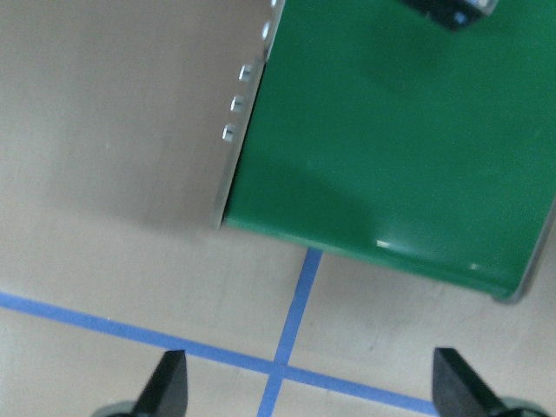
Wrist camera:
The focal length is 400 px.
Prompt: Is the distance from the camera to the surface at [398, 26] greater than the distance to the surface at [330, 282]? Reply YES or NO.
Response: NO

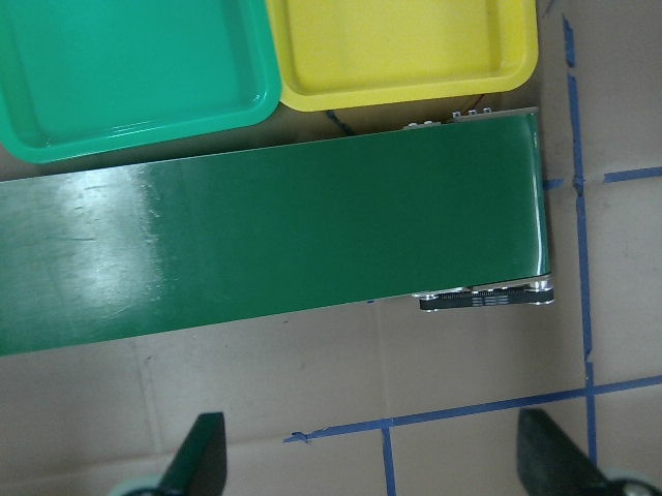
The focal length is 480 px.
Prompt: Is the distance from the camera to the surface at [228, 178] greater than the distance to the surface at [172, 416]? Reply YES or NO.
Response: NO

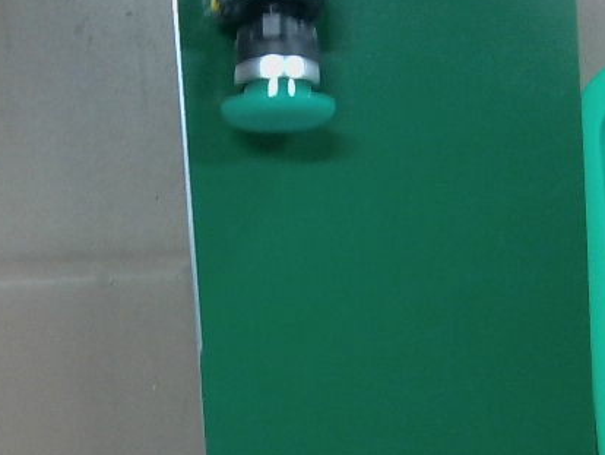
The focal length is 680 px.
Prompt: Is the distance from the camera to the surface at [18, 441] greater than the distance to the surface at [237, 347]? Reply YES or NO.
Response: YES

